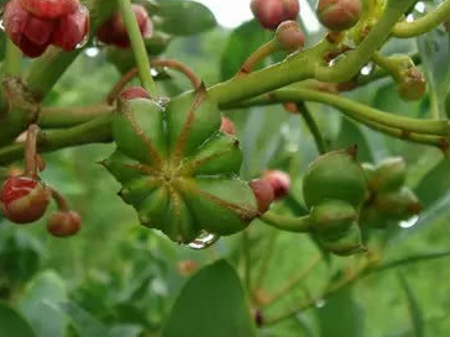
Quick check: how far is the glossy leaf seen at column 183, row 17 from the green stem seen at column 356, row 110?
They're about 9.5 centimeters apart.
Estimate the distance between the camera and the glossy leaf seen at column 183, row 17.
The depth is 40.0 centimeters.
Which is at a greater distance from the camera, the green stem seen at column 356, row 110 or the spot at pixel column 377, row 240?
The spot at pixel column 377, row 240 is farther.
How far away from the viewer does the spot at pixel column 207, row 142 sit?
Close to 28.8 centimeters.
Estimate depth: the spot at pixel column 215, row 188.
The depth is 28.5 centimeters.
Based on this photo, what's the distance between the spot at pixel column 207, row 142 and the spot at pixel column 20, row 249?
Roughly 23.8 centimeters in a straight line.
